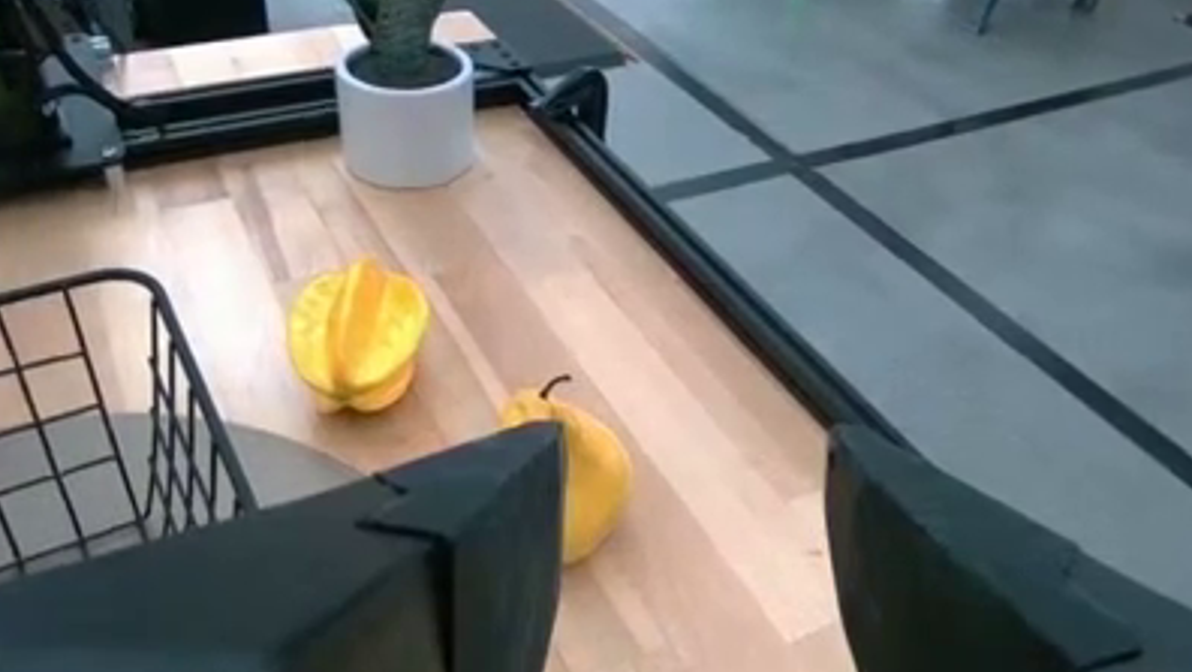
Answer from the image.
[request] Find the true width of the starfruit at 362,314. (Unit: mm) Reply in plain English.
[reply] Edge to edge, the starfruit at 362,314 spans 72 mm.
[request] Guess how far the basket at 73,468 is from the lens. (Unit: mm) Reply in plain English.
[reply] Looking through the camera, the basket at 73,468 is about 427 mm away.
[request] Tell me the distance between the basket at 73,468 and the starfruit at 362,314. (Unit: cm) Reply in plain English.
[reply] Measured point to point, the basket at 73,468 and the starfruit at 362,314 are 15.0 cm apart.
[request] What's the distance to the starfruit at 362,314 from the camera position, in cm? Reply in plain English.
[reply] Relative to the camera, the starfruit at 362,314 sits at a depth of 50.0 cm.
